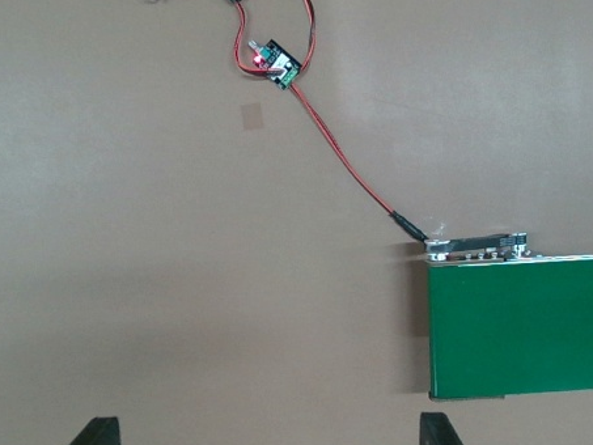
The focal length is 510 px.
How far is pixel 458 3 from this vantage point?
58.0cm

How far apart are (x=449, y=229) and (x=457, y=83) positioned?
0.563ft

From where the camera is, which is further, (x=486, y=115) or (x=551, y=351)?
(x=486, y=115)

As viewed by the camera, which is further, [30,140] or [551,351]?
[30,140]

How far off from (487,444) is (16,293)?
61.7 centimetres

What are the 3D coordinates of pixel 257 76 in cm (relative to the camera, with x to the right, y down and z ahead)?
(-4.5, -16.9, 59.3)

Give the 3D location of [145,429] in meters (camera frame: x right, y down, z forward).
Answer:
(-0.190, 0.262, 0.635)

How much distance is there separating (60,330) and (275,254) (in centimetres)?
28.2

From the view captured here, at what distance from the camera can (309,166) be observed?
0.602 metres

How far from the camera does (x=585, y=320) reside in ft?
1.776

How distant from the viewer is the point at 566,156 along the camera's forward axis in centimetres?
59.5

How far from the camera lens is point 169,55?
1.943 feet

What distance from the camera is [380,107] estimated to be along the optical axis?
0.594 m

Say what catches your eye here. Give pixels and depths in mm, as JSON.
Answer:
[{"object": "small circuit board", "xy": [279, 63], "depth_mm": 583}, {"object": "long dark-green conveyor belt", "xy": [576, 325], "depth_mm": 542}]

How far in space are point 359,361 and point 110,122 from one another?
0.415m

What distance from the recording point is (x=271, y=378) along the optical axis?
626 mm

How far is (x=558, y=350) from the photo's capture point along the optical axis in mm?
544
